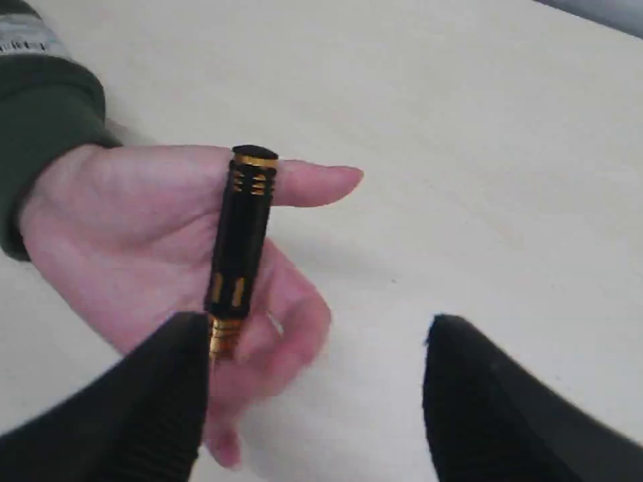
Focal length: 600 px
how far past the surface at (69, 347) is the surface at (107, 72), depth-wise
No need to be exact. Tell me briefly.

2 inches more distance.

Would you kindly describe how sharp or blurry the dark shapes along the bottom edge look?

They look blurry and out of focus.

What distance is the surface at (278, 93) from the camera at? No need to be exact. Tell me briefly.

Around 15 inches.

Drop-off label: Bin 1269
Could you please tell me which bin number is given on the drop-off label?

The drop-off label gives bin number 1269.

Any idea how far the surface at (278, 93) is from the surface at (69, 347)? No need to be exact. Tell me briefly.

It's about 8 inches.

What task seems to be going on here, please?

Handing over a black and gold cylinder

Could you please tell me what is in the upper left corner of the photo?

It is a dark green sleeve with a greyish band on it.

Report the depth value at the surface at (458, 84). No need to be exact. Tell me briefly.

I'd estimate 15 inches.

